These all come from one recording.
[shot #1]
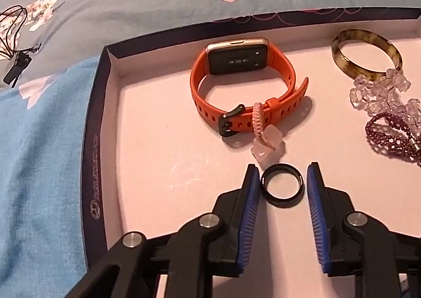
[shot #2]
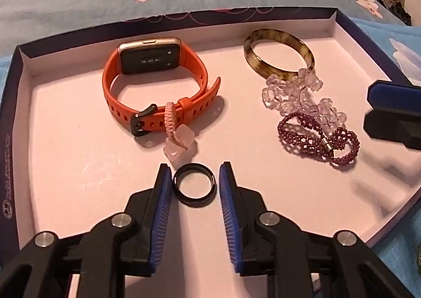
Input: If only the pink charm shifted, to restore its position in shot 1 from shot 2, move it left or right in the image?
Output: right
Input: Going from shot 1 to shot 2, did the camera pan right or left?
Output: right
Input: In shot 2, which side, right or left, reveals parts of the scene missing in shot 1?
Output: right
